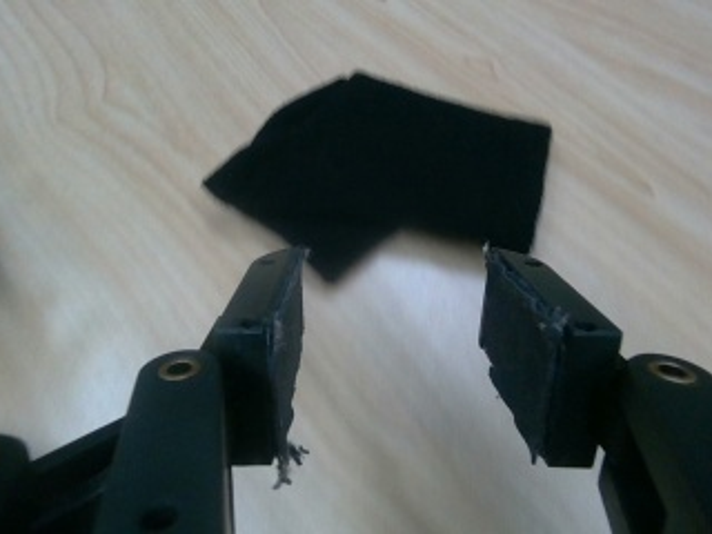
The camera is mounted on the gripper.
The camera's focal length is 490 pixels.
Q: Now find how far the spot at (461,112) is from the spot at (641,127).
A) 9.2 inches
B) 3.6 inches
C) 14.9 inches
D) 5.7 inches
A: B
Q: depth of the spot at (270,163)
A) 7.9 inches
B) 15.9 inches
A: A
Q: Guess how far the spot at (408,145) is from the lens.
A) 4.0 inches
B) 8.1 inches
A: B
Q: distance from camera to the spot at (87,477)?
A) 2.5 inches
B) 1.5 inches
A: A
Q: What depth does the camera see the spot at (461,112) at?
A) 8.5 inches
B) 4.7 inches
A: A
